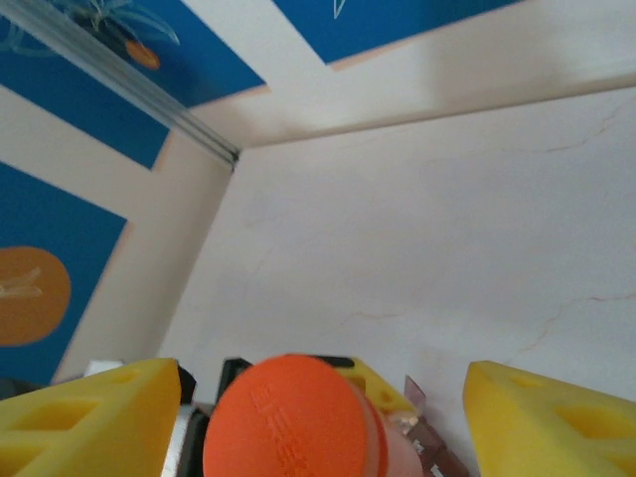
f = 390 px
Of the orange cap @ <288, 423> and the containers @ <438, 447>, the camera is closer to the orange cap.
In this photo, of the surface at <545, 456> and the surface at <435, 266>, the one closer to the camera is the surface at <545, 456>.
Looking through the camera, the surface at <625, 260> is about 34.4 cm away.
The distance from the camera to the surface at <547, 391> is 7.4 cm.
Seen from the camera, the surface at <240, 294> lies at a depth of 65.5 cm.
